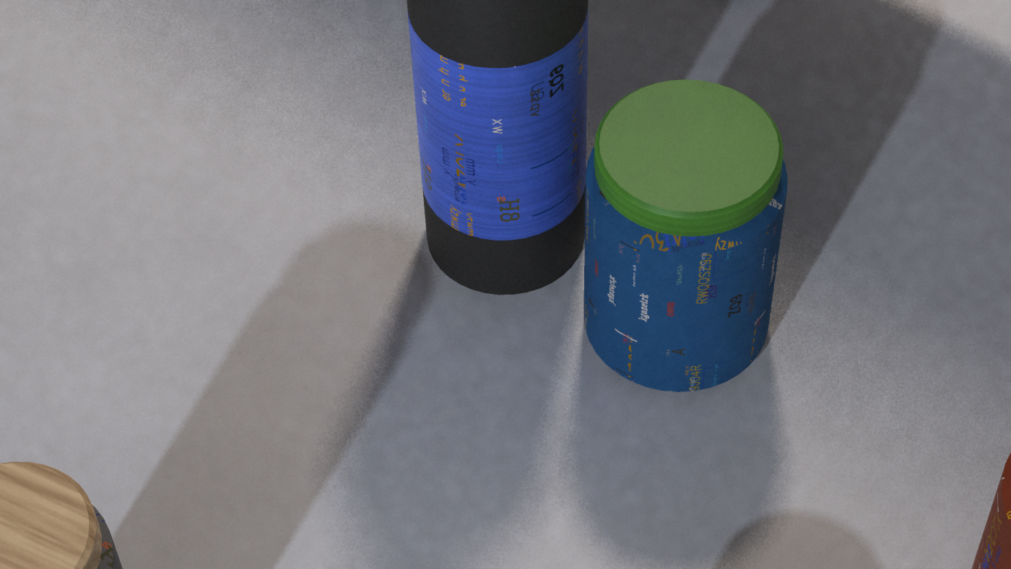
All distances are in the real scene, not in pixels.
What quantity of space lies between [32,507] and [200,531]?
6.70 inches

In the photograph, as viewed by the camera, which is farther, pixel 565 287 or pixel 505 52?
pixel 565 287

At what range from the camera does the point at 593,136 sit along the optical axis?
0.981 m

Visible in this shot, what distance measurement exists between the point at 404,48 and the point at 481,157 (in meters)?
0.194

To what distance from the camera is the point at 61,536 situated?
2.200ft

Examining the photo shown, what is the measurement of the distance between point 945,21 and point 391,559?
42.4cm

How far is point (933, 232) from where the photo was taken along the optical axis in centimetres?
93.7

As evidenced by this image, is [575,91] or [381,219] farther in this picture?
[381,219]

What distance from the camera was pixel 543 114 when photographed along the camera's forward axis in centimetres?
83.0

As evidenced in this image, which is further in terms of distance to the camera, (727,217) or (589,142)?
(589,142)

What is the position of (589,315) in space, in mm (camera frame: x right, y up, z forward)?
(38, -14, 879)

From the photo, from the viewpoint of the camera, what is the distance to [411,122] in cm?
98.9

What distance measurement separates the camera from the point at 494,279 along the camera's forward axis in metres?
0.911

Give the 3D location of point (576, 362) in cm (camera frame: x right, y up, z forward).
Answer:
(3.2, -3.6, 89.4)

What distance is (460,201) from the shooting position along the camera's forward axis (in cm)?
87.4

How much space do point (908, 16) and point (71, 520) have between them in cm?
55.2

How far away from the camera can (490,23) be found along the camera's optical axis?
2.567 ft
